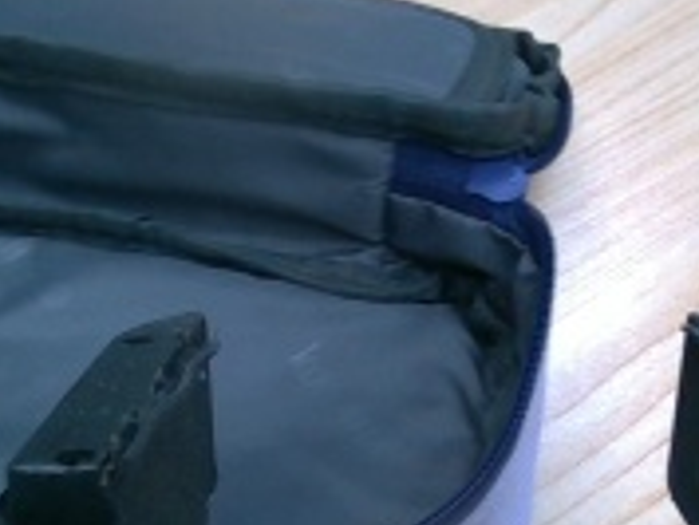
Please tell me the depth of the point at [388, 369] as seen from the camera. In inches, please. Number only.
8
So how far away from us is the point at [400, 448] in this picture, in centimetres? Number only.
19
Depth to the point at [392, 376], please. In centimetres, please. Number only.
20
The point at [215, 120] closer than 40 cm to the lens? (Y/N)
Y.
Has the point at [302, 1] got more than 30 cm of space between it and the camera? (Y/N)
N.
